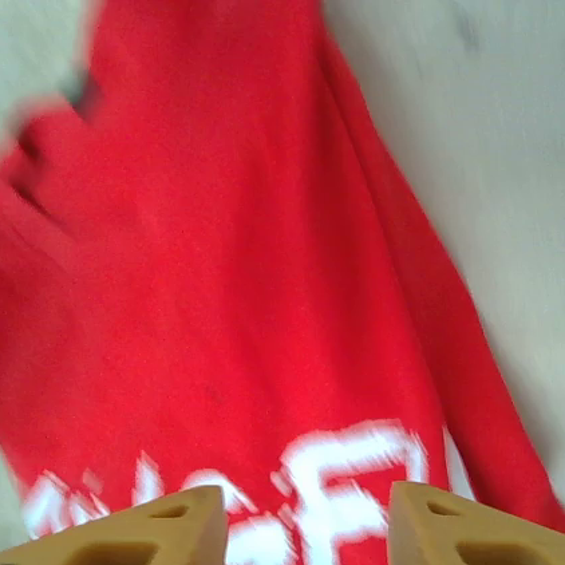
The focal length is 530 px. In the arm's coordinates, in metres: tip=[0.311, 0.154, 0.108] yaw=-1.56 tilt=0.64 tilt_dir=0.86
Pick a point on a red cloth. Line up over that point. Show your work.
Red cloth: at (205, 287)
Where the gripper would land: (434, 415)
Error right in the image ≈ -0.081 m
Error up in the image ≈ 0.039 m
Image right, in the arm's axes = (cos(yaw), sin(yaw)) = (cos(-1.56), sin(-1.56)) = (0.011, -1.000)
Image up, in the arm's axes = (-sin(yaw), cos(yaw)) = (1.000, 0.011)
Move = error right · image right + error up · image up = -0.081 · (0.011, -1.000) + 0.039 · (1.000, 0.011) = (0.038, 0.081) m
Goal = tip + move = (0.311, 0.154) + (0.038, 0.081) = (0.349, 0.235) m
Distance to move = √(0.038² + 0.081²) = 0.089 m
Already lined up (within 0.02 m)? 0.089 ≥ 0.02, so no
